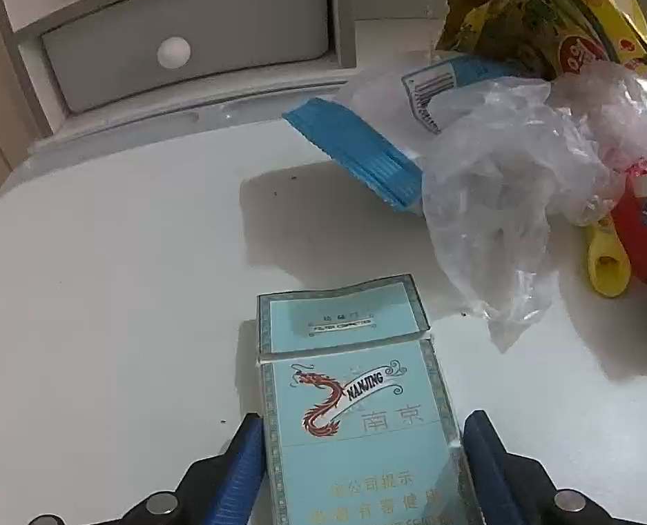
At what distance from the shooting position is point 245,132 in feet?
0.855

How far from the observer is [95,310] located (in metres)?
0.175

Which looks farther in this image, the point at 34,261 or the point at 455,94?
the point at 34,261

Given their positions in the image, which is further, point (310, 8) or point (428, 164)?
point (310, 8)

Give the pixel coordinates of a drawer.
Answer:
(181, 47)

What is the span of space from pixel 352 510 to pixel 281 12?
1.079ft

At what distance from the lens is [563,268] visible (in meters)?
0.166

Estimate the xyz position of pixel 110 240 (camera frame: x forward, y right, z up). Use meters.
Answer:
(0.207, -0.114, 0.014)

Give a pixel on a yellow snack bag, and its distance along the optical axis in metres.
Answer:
[540,5], 0.138 metres

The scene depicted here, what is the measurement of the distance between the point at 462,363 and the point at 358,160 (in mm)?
82

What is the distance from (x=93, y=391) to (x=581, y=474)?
18.3 centimetres

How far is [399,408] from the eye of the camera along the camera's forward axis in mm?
116

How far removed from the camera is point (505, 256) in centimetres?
14.6

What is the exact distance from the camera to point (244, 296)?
0.171 meters

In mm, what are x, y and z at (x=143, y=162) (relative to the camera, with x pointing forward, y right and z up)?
(254, -117, 67)

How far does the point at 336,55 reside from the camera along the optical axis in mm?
329

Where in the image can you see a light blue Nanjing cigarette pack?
(360, 453)

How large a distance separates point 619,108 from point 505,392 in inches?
4.78

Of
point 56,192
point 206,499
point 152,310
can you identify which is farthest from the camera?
point 56,192

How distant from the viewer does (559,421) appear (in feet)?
0.397

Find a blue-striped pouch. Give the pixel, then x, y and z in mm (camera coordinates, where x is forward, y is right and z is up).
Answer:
[360, 150], at (152, 13, 41)
